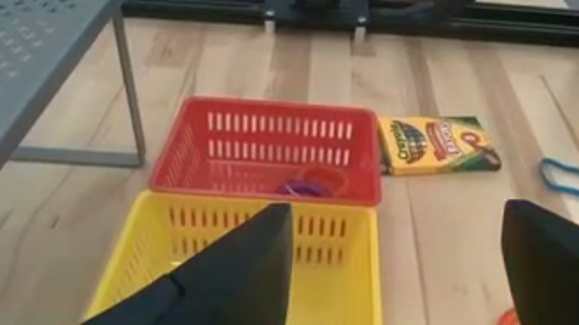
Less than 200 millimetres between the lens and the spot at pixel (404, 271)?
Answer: No
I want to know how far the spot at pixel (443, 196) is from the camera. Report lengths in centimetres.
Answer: Estimated at 46.1 centimetres.
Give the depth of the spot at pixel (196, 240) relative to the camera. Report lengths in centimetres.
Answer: Looks like 39.5 centimetres.
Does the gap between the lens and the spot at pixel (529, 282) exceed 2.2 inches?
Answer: Yes
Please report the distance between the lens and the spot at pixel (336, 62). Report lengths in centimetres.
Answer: It's 62.6 centimetres away.
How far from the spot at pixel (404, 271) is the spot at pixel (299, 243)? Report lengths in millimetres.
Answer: I'd say 79 millimetres.
